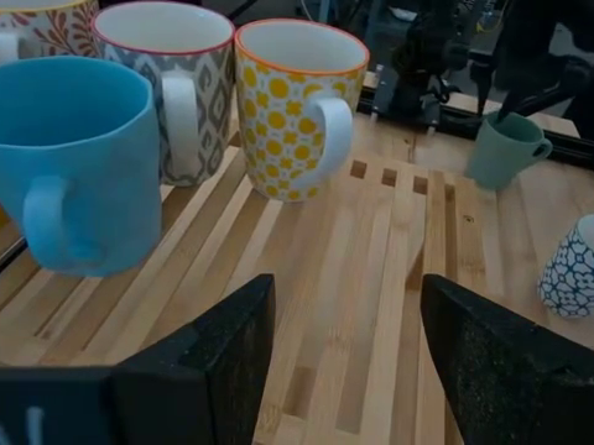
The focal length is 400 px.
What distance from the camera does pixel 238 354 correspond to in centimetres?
7.2

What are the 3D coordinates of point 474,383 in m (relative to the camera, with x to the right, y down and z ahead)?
(0.035, 0.032, 0.076)

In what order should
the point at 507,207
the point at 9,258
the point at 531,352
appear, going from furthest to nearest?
the point at 507,207 → the point at 9,258 → the point at 531,352

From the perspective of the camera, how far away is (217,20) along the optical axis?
0.27 metres

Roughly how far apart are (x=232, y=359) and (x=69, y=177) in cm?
14.6

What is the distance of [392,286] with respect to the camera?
0.25 meters

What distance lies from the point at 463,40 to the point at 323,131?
39.6 centimetres

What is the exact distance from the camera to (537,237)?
55.5cm

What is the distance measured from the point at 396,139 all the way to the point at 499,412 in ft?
2.19

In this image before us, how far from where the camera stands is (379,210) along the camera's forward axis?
29.9cm

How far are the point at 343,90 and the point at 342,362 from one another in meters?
0.15

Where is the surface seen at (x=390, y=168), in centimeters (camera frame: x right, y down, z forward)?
(8.0, -4.6, 34.0)

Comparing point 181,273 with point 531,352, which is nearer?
point 531,352

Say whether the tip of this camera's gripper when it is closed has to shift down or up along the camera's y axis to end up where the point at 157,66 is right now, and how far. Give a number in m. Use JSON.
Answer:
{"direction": "up", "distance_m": 0.106}

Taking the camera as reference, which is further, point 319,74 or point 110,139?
point 319,74

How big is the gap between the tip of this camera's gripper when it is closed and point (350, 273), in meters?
0.15

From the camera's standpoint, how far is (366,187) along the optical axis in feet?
1.04

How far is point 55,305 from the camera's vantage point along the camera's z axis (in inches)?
8.90

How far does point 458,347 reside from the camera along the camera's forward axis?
0.272 feet

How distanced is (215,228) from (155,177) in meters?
0.07

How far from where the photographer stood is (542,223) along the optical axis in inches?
22.89

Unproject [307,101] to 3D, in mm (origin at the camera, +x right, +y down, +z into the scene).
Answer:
(6, -69, 230)

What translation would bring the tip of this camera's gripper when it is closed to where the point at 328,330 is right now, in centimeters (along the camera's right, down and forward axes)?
(0.2, 4.1, 11.6)

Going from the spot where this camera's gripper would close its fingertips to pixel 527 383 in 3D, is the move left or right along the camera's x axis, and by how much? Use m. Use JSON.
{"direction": "right", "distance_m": 0.020}

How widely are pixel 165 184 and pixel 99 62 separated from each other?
0.10 meters

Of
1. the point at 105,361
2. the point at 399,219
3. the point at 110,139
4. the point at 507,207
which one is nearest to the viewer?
the point at 110,139

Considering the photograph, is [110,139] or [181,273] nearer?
[110,139]
